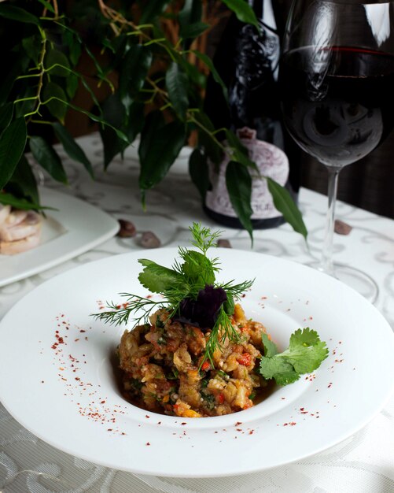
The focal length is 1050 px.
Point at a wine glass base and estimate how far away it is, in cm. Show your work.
Location: (354, 279)
Opposite edges: (312, 262), (378, 293)
Span in the image = √((378 − 312)² + (293 − 262)²) = 73 px
Physical span ≈ 6.2 cm
Depth = focal length × physical span / span in the image = 1050 × 6.2 / 73 = 89.2 cm
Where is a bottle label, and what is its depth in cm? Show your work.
Location: (259, 186)
Opposite edges: (221, 213), (276, 146)
Span in the image = √((276 − 221)² + (213 − 146)²) = 87 px
Physical span ≈ 7.9 cm
Depth = focal length × physical span / span in the image = 1050 × 7.9 / 87 = 95.3 cm
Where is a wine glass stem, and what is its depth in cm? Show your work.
Location: (329, 221)
Opposite edges: (326, 273), (333, 167)
Span in the image = √((333 − 326)² + (273 − 167)²) = 106 px
Physical span ≈ 9.0 cm
Depth = focal length × physical span / span in the image = 1050 × 9.0 / 106 = 89.2 cm
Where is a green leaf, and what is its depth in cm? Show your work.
Location: (240, 193)
Opposite edges: (233, 161), (252, 239)
Span in the image = √((252 − 233)² + (239 − 161)²) = 80 px
Physical span ≈ 7.0 cm
Depth = focal length × physical span / span in the image = 1050 × 7.0 / 80 = 91.9 cm
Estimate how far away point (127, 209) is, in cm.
102.0
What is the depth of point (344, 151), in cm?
83.9
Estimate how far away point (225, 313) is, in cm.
71.3
